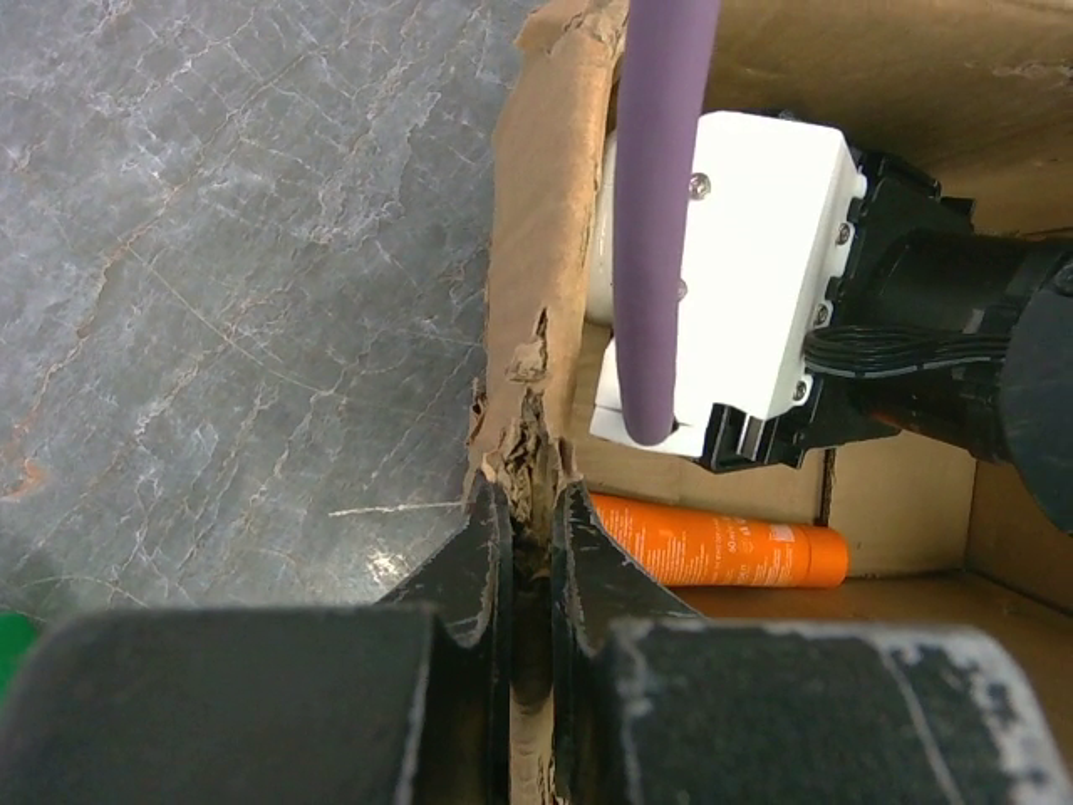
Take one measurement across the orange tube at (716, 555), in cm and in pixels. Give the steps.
True span: about 3.0 cm
Endpoints: (712, 583), (722, 515)
Apparent span = sqrt((722 - 712)^2 + (583 - 515)^2) = 69 px
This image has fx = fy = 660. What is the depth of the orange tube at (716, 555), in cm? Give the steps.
Distance from the camera = focal length * true span / apparent span = 660 * 3.0 / 69 = 28.7 cm
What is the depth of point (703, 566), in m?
0.287
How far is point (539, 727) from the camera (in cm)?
11.2
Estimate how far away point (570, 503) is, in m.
0.121
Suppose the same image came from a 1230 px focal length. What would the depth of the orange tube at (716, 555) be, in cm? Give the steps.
Distance from the camera = focal length * true span / apparent span = 1230 * 3.0 / 69 = 53.5 cm
